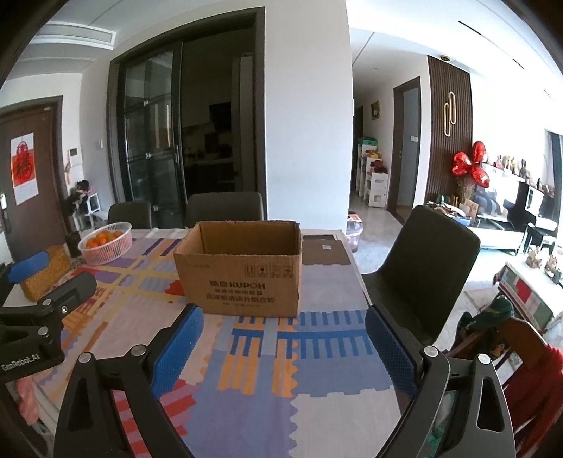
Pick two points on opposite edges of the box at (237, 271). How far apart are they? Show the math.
Physical size: about 20.2 cm
Opposite edges: (237, 221), (237, 315)
Size in pixels = 315 - 221 = 94 px
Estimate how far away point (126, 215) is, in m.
0.890
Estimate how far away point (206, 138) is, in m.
2.768
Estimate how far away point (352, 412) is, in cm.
23.0
